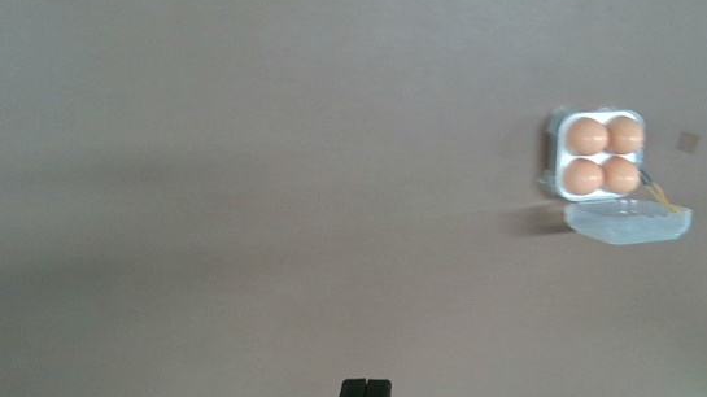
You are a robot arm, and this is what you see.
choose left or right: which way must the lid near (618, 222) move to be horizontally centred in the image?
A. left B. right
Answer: A
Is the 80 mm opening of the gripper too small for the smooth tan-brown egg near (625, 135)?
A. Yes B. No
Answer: B
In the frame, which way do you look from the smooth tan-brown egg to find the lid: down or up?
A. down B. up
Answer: A
